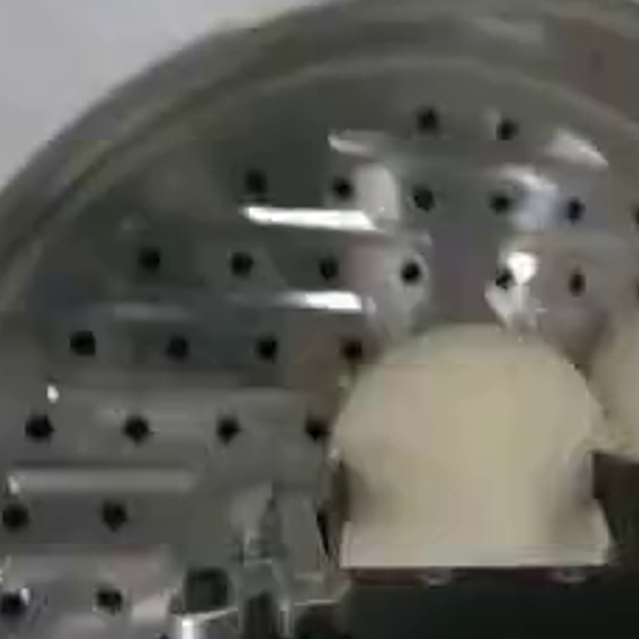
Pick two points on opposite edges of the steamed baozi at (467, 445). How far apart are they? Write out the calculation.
True size ≈ 6.3 cm
Edges: (332, 445), (606, 445)
Size in the image = 606 − 332 = 274 px
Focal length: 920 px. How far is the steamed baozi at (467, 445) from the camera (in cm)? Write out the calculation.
Depth = focal length × true size ÷ size in the image = 920 × 6.3 ÷ 274 = 21.2 cm
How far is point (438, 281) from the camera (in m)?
0.271
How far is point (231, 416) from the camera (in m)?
0.252
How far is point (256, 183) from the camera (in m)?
0.254
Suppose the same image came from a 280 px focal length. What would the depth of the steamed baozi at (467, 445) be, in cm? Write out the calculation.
Depth = focal length × true size ÷ size in the image = 280 × 6.3 ÷ 274 = 6.4 cm
